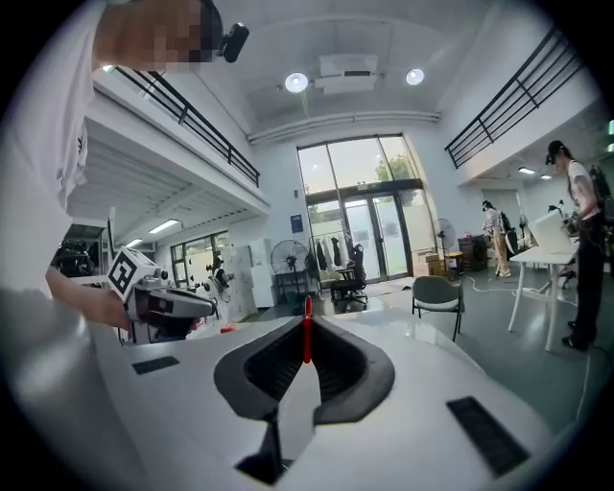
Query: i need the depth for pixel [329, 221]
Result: 3.7 metres from the camera.
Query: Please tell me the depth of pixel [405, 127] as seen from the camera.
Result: I'd say 3.3 metres.
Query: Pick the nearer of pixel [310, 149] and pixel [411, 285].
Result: Should be pixel [411, 285].
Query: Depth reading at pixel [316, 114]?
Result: It's about 3.3 metres away.
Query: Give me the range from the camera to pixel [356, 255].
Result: It's 2.5 metres away.
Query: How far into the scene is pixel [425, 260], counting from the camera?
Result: Roughly 2.7 metres.
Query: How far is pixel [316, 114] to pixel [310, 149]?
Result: Somewhere around 1.0 metres.
